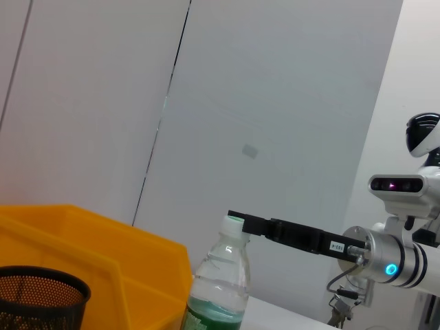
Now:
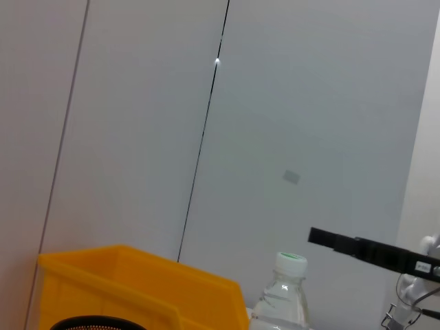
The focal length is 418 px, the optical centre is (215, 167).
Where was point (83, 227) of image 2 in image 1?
[30, 182]
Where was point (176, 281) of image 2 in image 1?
[124, 242]
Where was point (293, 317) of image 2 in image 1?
[235, 278]
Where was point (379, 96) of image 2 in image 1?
[342, 77]
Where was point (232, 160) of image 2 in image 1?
[193, 130]
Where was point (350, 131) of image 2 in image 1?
[311, 110]
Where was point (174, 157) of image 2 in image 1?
[133, 121]
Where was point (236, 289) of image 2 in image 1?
[183, 252]
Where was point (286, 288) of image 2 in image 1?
[230, 250]
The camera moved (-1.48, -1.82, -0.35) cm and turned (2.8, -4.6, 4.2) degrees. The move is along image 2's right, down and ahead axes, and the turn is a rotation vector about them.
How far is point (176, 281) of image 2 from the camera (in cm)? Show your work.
In image 1: (124, 242)
Lens distortion: small
With the camera's turn undone = (124, 242) rotated by (-2.8, 4.6, -4.2) degrees = (164, 267)
Parallax in y = 267 − 281 = -14 px
Pixels from centre = 267 − 167 = 100 px
Depth = (focal length × move down − pixels from centre × move ahead) ÷ parallax = (418 × (-1.82) − 100 × (-0.35)) ÷ (-14) = (-760.76 − (-35)) ÷ (-14) = -725.76 ÷ (-14) = 51.8 cm
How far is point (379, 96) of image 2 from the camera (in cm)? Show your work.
In image 1: (342, 77)
Lens distortion: small
With the camera's turn undone = (342, 77) rotated by (-2.8, 4.6, -4.2) degrees = (372, 86)
Parallax in y = 86 − 96 = -10 px
Pixels from centre = 86 − 167 = -81 px
Depth = (focal length × move down − pixels from centre × move ahead) ÷ parallax = (418 × (-1.82) − (-81) × (-0.35)) ÷ (-10) = (-760.76 − 28.35) ÷ (-10) = -789.11 ÷ (-10) = 78.9 cm
